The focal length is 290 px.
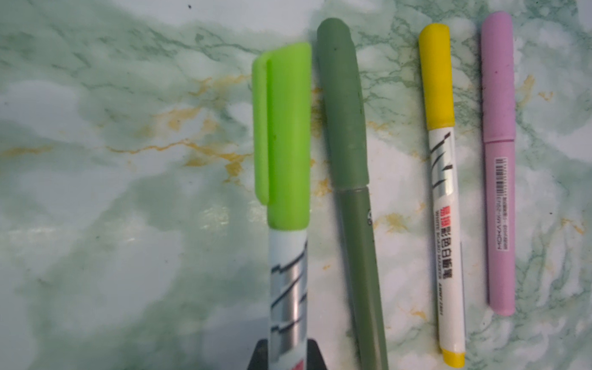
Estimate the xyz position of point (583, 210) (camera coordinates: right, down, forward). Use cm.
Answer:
(17.8, 1.6, 18.3)

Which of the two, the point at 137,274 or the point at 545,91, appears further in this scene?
the point at 545,91

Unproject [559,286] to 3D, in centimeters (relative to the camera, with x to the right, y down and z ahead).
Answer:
(15.3, 5.6, 17.2)

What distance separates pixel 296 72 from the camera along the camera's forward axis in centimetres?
6.4

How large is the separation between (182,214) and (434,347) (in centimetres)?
12.6

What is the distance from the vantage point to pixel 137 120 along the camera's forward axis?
0.291 ft

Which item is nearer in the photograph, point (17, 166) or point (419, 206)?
point (17, 166)

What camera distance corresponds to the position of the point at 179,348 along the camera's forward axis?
92mm

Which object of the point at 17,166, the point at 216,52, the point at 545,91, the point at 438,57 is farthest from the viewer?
the point at 545,91

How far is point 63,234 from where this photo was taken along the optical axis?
0.080 m

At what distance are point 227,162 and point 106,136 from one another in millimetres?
37

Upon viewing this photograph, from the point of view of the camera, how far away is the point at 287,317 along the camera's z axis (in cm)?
6.9

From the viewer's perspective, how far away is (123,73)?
8.8 cm

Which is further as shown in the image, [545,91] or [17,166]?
[545,91]

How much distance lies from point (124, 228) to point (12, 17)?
6.3cm

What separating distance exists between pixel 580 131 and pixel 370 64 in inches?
6.21

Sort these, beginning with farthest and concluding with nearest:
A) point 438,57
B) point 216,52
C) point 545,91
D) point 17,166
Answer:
1. point 545,91
2. point 438,57
3. point 216,52
4. point 17,166

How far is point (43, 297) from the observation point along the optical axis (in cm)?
7.8

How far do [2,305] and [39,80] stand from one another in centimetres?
5.9

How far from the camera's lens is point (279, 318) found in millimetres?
70

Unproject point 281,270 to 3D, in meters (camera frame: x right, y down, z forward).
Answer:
(-0.003, 0.019, 0.069)

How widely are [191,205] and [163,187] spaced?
0.033ft

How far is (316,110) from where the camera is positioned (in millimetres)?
113
